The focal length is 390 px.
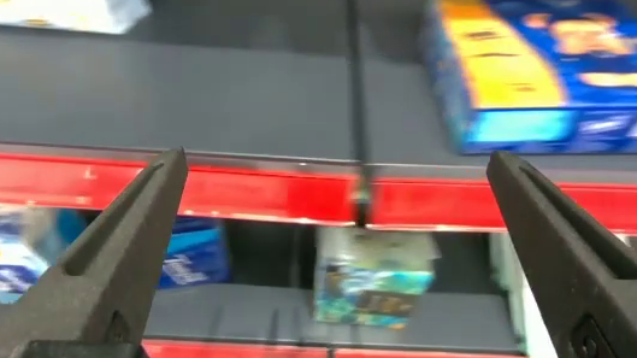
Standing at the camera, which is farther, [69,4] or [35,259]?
[35,259]

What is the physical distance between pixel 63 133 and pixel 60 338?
272 mm

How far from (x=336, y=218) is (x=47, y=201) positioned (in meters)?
0.205

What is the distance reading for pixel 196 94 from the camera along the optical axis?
31.9 cm

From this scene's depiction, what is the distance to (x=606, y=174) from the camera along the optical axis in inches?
11.22

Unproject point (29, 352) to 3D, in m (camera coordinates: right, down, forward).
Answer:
(-0.045, 0.027, 0.060)

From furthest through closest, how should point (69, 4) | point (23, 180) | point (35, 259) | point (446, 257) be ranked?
point (446, 257)
point (35, 259)
point (69, 4)
point (23, 180)

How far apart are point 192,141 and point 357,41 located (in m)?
0.191

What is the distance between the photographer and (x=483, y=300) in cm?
65.8

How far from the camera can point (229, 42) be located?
0.367 meters

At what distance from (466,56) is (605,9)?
5.91 inches

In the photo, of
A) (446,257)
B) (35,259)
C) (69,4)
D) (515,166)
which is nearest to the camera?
(515,166)

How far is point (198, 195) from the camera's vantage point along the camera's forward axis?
273 millimetres

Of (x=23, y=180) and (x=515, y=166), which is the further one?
(x=23, y=180)

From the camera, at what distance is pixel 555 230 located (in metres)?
0.091

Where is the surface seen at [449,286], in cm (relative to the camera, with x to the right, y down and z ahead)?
(21.9, 17.9, 67.0)

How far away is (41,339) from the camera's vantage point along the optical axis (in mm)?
62

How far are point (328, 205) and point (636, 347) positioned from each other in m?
0.217

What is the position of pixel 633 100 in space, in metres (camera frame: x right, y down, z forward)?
(0.203, -0.051, 0.260)

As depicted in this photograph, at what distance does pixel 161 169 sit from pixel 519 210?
98 millimetres

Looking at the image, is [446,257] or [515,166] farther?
[446,257]

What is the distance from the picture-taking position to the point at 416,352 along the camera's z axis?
60.3 cm

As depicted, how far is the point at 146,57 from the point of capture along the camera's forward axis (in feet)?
1.140
